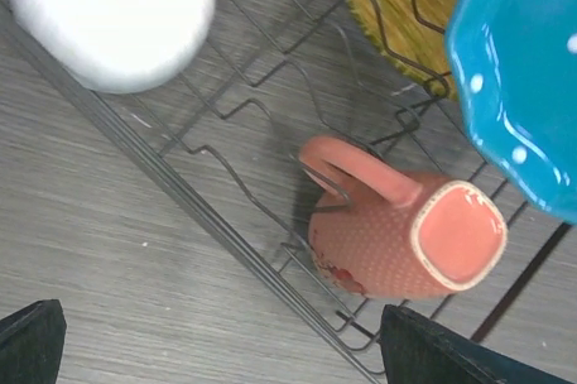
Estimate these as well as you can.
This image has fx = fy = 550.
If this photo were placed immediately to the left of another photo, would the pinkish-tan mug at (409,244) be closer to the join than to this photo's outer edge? yes
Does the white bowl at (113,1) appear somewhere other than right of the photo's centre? yes
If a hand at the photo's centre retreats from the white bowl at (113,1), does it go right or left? right
